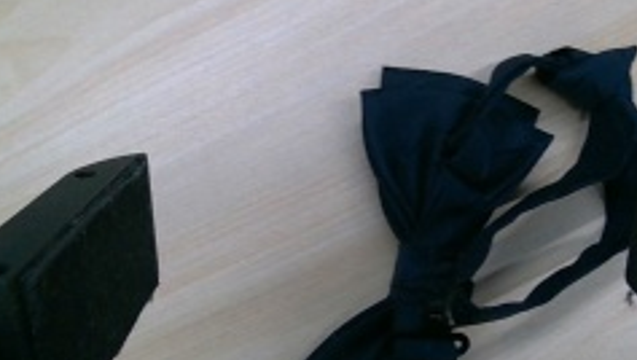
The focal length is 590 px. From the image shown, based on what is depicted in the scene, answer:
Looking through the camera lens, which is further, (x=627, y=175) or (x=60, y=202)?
(x=627, y=175)

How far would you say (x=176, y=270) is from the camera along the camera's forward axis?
0.177 meters

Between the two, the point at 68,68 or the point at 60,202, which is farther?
the point at 68,68

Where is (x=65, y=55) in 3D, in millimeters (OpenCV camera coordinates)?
(-82, -41, 195)

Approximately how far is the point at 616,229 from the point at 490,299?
42mm

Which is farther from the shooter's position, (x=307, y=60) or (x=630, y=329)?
(x=307, y=60)

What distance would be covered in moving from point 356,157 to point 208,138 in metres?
0.046

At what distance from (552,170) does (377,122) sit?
0.055 metres

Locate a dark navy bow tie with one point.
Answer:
(431, 267)

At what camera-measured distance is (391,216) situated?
0.163 m

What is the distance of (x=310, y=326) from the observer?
0.170m

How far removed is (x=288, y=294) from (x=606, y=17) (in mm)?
130

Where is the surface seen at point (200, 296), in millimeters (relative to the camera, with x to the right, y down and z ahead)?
(-35, 35, 175)

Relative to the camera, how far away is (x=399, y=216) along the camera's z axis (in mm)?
158

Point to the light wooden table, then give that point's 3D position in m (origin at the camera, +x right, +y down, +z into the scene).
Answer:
(52, 25), at (-0.087, -0.051, 0.197)

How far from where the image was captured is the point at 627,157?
0.501ft

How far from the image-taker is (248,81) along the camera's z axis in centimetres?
18.6

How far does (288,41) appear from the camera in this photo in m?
0.187

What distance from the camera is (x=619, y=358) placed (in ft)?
0.521
